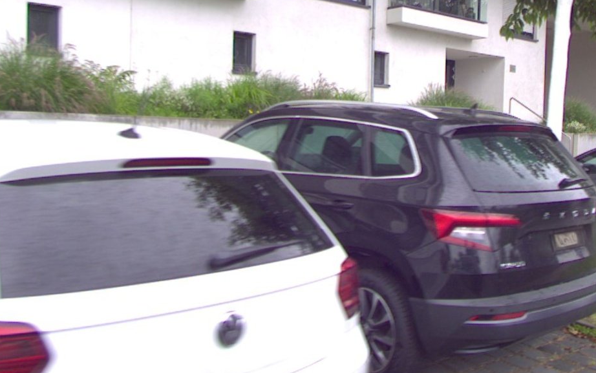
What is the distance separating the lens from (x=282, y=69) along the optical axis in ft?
46.7

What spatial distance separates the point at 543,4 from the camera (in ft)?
25.9

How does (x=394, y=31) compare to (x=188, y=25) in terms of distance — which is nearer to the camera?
(x=188, y=25)

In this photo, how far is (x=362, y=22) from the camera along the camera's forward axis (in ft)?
50.8

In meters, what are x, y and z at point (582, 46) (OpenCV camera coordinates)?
(14.43, -6.79, 31.24)

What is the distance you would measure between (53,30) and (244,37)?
12.8 feet

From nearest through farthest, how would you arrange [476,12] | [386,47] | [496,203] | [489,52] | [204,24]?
[496,203] < [204,24] < [386,47] < [476,12] < [489,52]

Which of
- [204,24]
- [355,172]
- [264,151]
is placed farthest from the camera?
[204,24]

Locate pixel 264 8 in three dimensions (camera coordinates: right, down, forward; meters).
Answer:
(-0.72, -3.72, 13.82)

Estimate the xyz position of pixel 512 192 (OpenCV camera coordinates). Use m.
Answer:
(1.15, 0.03, 3.36)

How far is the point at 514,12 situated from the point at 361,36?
295 inches

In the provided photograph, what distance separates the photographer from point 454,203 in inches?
132

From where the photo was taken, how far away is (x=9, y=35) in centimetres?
902

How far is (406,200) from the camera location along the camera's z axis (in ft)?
11.9

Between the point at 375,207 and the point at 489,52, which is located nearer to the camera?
the point at 375,207

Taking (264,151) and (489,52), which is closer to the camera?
(264,151)

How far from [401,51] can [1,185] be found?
1515 centimetres

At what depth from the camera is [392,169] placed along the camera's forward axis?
12.1ft

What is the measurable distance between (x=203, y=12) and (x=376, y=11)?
479 cm

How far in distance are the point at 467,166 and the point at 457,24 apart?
14.3 metres

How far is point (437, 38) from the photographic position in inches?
672

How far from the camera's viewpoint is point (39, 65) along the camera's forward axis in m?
9.10

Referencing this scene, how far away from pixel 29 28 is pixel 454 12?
10425mm
